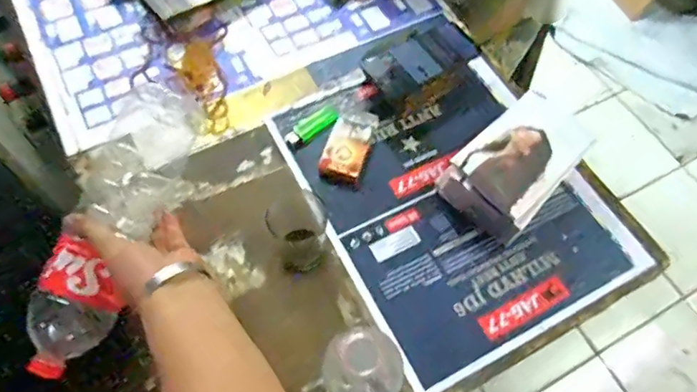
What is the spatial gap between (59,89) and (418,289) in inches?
21.38

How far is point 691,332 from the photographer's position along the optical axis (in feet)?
4.27

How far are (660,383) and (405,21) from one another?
3.334 ft

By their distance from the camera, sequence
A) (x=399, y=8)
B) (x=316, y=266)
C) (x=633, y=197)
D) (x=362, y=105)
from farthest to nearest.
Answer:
(x=633, y=197), (x=399, y=8), (x=362, y=105), (x=316, y=266)

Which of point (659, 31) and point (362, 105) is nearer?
point (362, 105)

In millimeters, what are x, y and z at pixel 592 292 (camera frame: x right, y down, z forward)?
(288, 113, 649)

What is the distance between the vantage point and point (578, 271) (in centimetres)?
65.8

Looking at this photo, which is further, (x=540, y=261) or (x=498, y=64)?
(x=498, y=64)

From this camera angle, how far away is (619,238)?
0.67 meters

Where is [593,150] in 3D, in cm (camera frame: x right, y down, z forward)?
(69.1, -12.7, 153.9)

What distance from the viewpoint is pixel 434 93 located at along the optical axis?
29.38 inches

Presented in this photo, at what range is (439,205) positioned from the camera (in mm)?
704

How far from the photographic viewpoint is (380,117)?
0.74 m

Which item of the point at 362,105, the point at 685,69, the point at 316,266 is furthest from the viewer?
the point at 685,69

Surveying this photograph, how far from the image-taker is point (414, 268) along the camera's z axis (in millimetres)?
659

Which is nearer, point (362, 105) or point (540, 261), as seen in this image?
point (540, 261)

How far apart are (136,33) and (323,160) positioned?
0.34 meters

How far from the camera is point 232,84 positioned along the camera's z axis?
2.522 feet

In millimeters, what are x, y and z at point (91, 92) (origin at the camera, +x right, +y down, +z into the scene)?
(-348, -141, 750)

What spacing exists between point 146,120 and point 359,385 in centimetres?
42.9

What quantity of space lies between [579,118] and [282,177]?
113.2cm

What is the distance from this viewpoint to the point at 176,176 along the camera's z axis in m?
0.69

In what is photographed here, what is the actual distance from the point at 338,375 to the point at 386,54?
0.41 m
